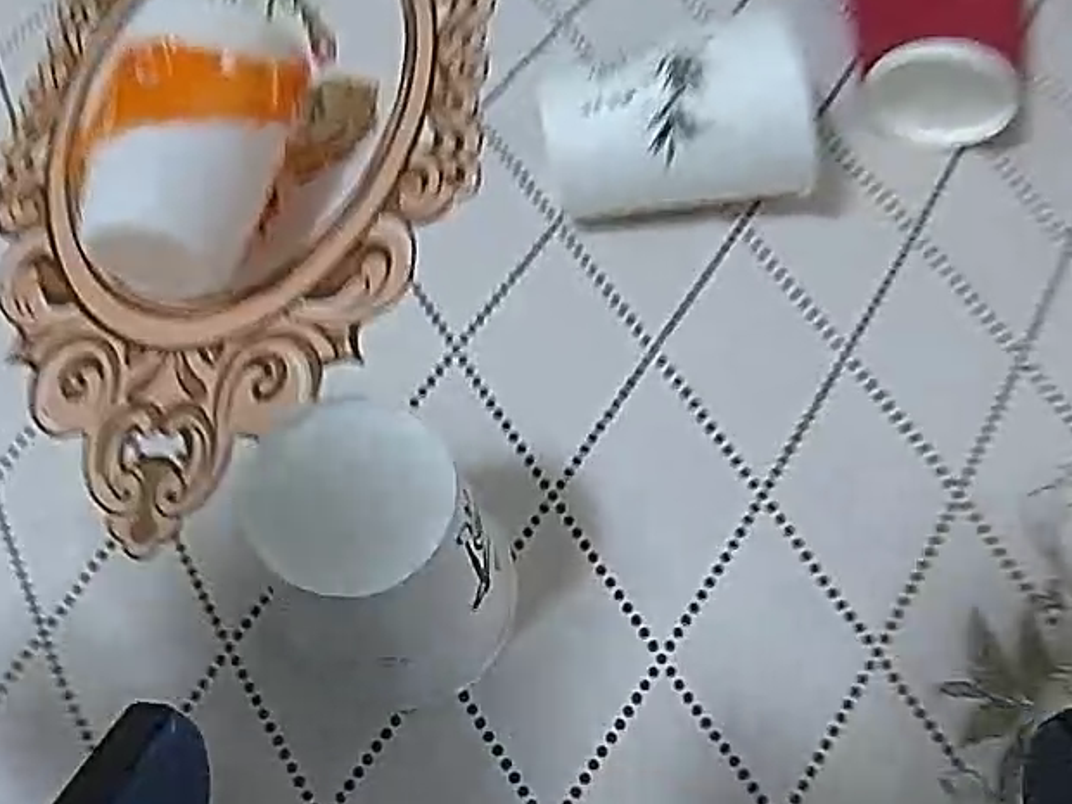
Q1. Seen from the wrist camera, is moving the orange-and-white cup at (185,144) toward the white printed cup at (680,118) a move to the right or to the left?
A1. Right.

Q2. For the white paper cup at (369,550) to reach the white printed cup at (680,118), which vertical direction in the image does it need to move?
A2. Up.

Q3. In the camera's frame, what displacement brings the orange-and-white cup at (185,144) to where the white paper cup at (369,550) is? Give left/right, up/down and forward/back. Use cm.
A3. 8.6 cm to the right, 11.9 cm down and 9.2 cm back.

